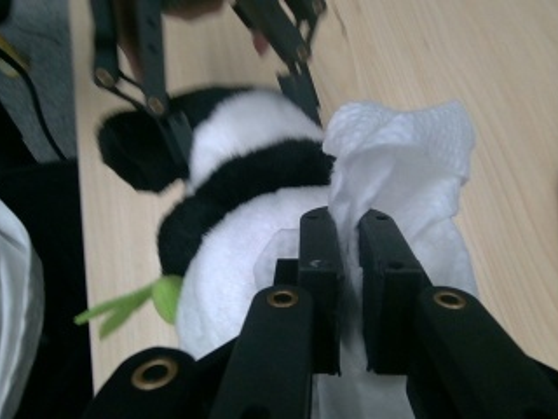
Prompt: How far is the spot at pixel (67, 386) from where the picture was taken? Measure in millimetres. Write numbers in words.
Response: three hundred sixty-seven millimetres

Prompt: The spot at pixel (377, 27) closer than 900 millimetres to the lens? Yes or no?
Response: yes

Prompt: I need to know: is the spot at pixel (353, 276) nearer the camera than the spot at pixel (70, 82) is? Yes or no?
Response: yes

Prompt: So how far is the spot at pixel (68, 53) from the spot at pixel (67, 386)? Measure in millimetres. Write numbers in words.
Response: one thousand one hundred twenty-five millimetres

